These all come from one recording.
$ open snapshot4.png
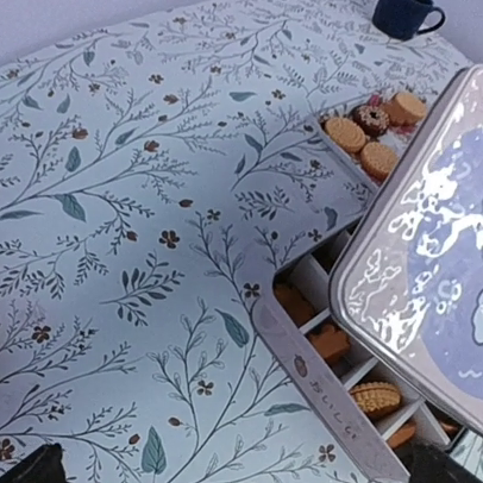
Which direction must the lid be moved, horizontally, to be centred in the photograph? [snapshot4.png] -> Left
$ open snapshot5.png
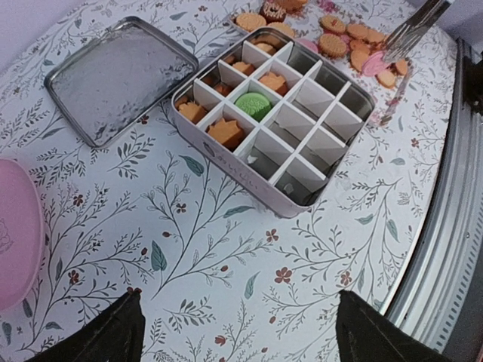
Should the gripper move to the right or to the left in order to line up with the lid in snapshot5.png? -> Left
